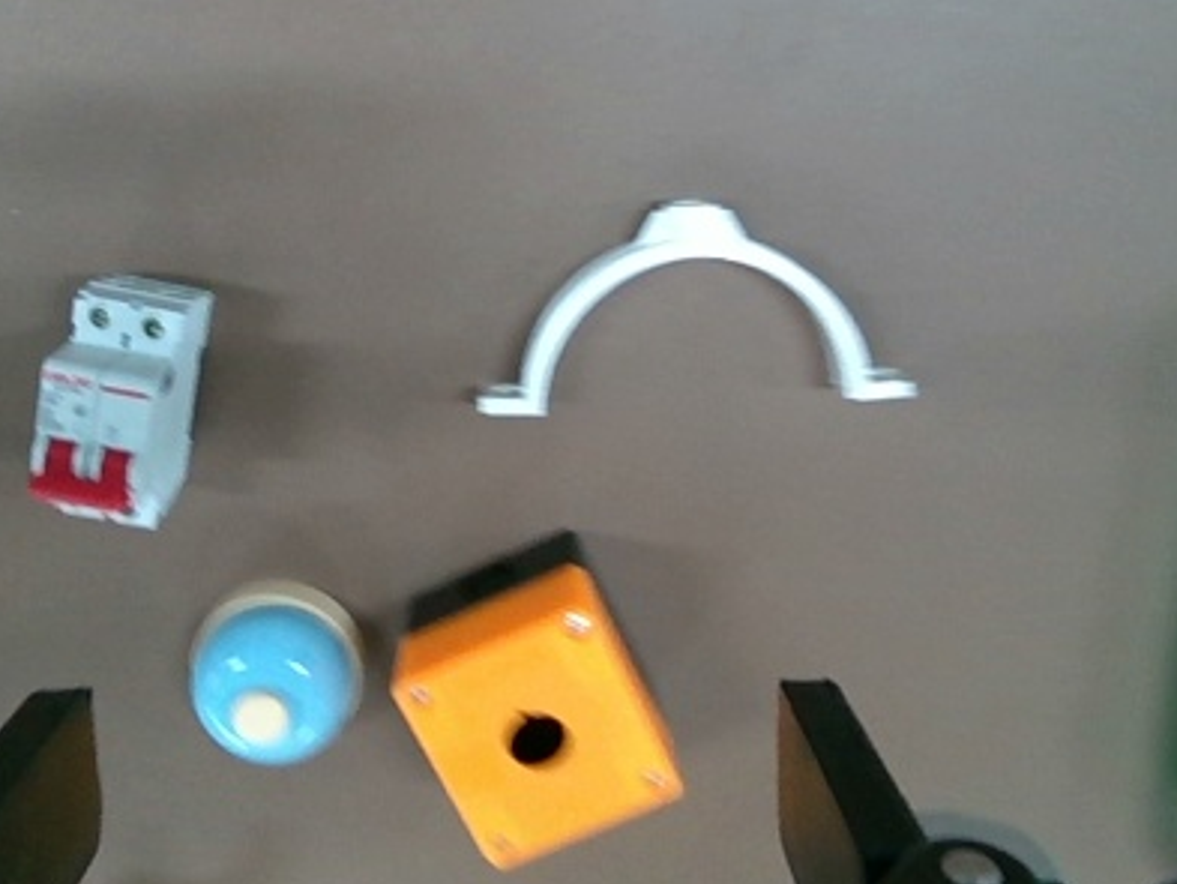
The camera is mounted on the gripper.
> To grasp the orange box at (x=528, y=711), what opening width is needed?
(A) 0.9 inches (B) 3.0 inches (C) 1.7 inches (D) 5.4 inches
B
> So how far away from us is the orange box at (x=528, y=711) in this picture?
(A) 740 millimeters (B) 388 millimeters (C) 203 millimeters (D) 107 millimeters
B
